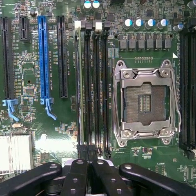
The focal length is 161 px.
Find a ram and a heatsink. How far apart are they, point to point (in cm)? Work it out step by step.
Ram: at (79, 81), depth: about 18.7 cm
Heatsink: at (11, 153), depth: about 18.2 cm
Gap across the image: about 11.3 cm
Depth gap = 18.7 - 18.2 = 0.5 cm
Straight-line distance = sqrt(gap across the image^2 + depth gap^2) = sqrt(11.3^2 + 0.5^2) = 11.3 cm
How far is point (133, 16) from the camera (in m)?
0.188
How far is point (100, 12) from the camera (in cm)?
18.6
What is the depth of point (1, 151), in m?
0.181
